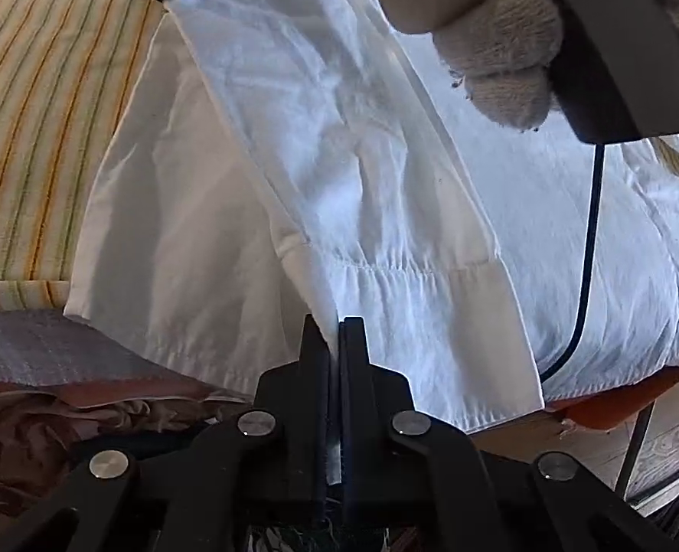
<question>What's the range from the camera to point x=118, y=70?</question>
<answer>15.7 cm</answer>
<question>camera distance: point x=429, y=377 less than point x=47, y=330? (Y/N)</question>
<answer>N</answer>
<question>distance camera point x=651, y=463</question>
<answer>70.3 cm</answer>
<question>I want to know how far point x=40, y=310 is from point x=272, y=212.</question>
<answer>7.7 cm</answer>
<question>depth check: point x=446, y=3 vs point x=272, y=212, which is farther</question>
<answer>point x=272, y=212</answer>
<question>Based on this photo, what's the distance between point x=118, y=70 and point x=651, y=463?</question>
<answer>98.2 cm</answer>
